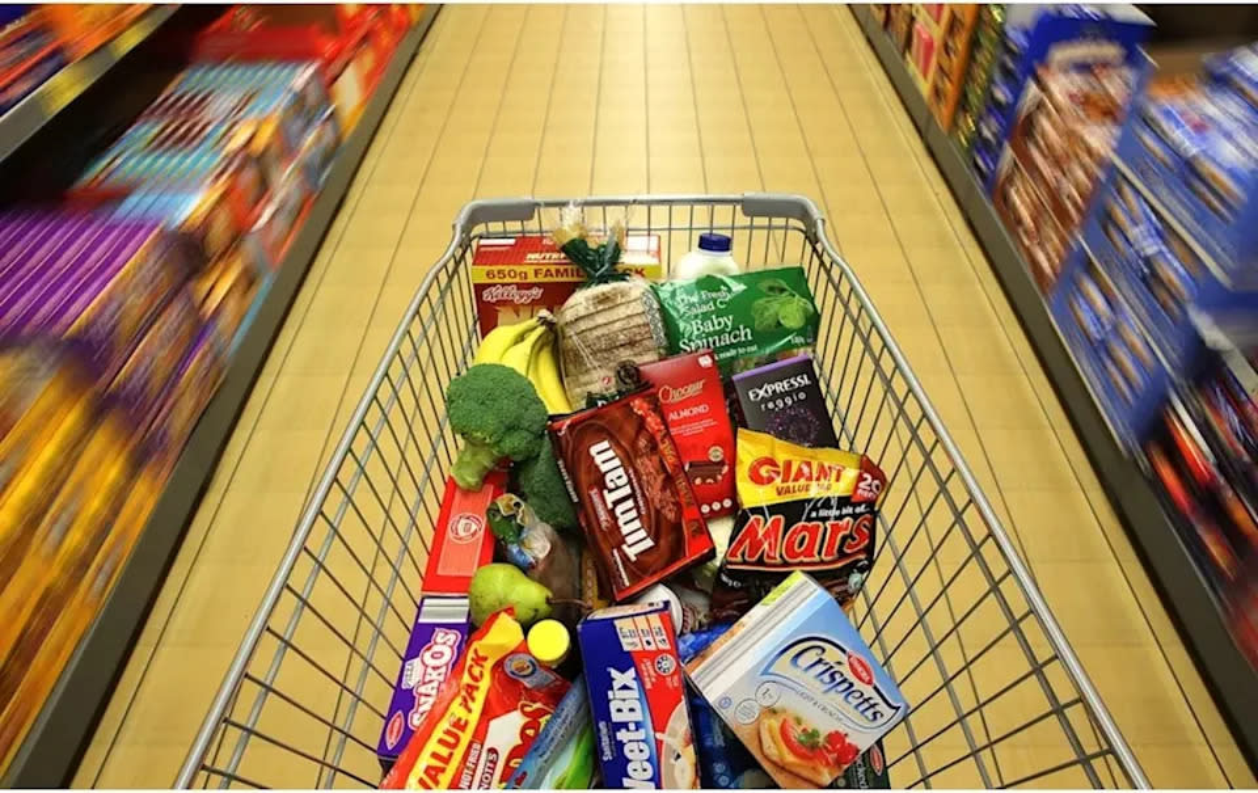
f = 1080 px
<question>How far back from the lens is the red snack box at (632,492)?</question>
<answer>99.1 cm</answer>
<question>How far back from the lens is pixel (573,486)?</question>
<answer>100.3 cm</answer>
<question>How far back from the lens is the grocery item at (798,684)?</question>
<answer>86.2 cm</answer>
